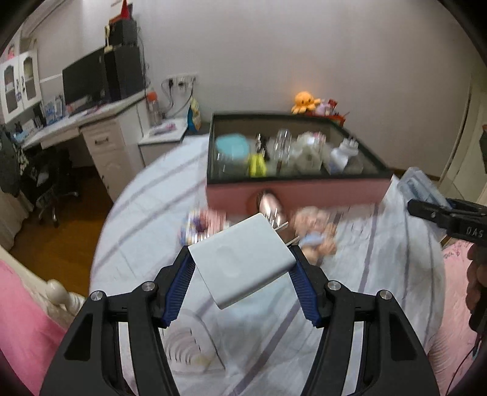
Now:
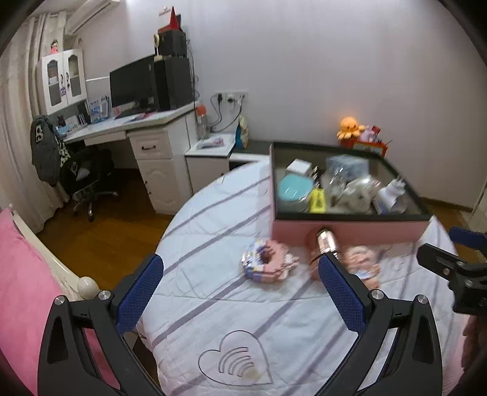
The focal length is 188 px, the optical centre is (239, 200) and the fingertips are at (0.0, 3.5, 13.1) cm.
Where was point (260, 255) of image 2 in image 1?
[195, 225]
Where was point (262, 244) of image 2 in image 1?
[197, 213]
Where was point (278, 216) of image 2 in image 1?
[211, 181]
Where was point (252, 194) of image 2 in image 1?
[192, 167]
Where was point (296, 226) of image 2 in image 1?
[233, 191]
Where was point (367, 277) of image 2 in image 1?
[321, 238]
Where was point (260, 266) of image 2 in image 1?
[194, 236]
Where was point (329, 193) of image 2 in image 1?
[274, 158]
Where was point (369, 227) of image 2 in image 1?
[319, 188]
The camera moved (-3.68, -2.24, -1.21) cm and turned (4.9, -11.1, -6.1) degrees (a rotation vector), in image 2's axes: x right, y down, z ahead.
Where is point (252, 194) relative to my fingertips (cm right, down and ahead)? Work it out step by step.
Match in image 1: (192, 167)
Lens distortion: too large to triangulate
Depth ~ 33.9 cm
Right of the camera ~ 2.5 cm
Down from the camera ~ -1.1 cm
From the fingertips = (right, down, depth) - fingertips = (2.5, -1.1, 33.9) - (0.0, 3.5, 13.1) = (2.5, -4.6, 20.8) cm
Is that point where the fingertips would close? no
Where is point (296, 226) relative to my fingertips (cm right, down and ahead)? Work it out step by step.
Match in image 1: (233, 191)
Lens distortion: too large to triangulate
Depth ~ 22.1 cm
Right of the camera ~ 7.1 cm
Down from the camera ~ 3.2 cm
From the fingertips = (right, down, depth) - fingertips = (7.1, 3.2, 22.1) - (0.0, 3.5, 13.1) = (7.1, -0.3, 9.0) cm
Is that point where the fingertips would close? no
